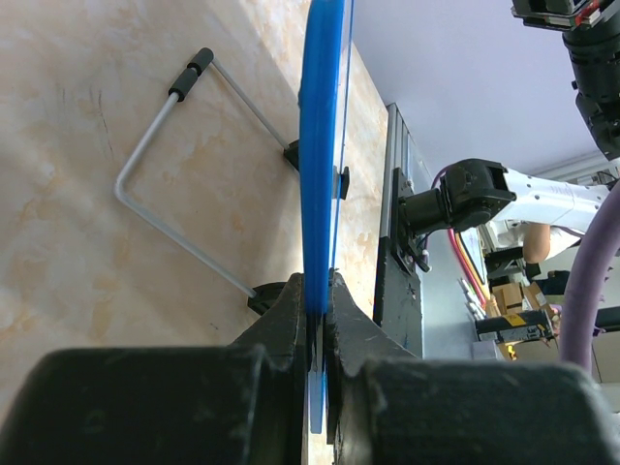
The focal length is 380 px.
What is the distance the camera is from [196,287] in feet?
0.713

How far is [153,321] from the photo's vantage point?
189mm

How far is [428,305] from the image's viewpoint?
0.616 meters

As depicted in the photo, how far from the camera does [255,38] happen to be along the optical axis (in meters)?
0.354

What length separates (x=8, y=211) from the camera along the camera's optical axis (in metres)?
0.147

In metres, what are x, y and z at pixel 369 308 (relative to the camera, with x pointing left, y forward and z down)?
(-0.059, 0.409, 0.082)

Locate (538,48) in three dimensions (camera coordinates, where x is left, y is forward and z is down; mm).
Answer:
(-398, 666, -328)

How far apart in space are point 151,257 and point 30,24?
121mm

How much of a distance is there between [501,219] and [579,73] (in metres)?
0.212

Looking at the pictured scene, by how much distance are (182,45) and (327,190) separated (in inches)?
9.72

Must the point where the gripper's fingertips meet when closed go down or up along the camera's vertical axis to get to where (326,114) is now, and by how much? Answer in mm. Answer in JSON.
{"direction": "up", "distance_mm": 39}

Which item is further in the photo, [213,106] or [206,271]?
[213,106]

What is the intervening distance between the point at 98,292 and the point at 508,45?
29.84 inches

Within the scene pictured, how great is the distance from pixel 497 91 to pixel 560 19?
0.479m

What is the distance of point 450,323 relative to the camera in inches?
28.07

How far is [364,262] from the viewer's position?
432 mm

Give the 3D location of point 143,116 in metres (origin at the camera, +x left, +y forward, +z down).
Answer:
(0.099, 0.217, -0.067)

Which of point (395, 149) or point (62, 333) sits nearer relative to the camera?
point (62, 333)

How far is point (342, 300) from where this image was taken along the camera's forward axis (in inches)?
4.37

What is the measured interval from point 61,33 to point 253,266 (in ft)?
0.552

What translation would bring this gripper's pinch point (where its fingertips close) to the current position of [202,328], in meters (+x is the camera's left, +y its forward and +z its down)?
(0.064, 0.064, 0.035)

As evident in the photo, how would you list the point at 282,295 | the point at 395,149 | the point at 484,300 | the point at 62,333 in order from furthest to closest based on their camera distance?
1. the point at 484,300
2. the point at 395,149
3. the point at 62,333
4. the point at 282,295

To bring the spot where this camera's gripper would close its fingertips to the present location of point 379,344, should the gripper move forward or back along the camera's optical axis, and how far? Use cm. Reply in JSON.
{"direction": "back", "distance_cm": 6.9}

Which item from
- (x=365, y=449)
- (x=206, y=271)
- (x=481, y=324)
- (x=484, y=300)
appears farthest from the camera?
(x=484, y=300)

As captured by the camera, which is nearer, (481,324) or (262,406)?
(262,406)

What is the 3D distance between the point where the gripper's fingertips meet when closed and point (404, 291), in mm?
379

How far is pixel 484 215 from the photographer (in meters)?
0.501
